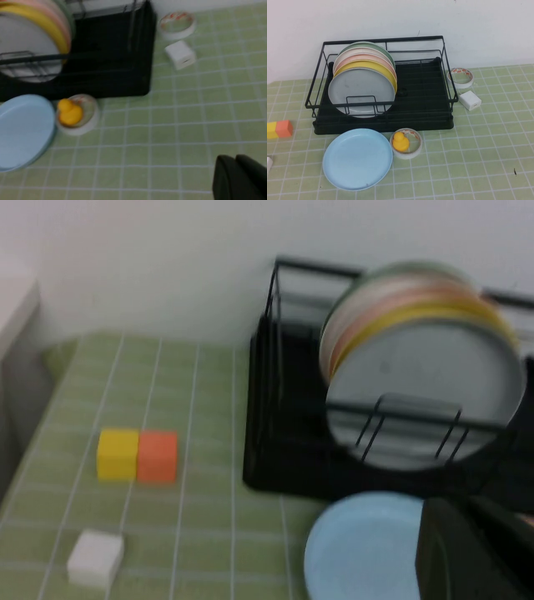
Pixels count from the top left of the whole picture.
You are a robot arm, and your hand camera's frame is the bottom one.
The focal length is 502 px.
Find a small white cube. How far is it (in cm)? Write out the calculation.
Location: (95, 558)
Edges: (71, 552), (120, 565)
Span in the image = √((120 − 71)² + (565 − 552)²) = 51 px
True span ≈ 4.0 cm
Distance = focal length × true span ÷ span in the image = 502 × 4.0 ÷ 51 = 39.4 cm
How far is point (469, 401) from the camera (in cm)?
52.1
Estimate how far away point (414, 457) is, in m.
0.547
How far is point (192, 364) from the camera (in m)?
0.696
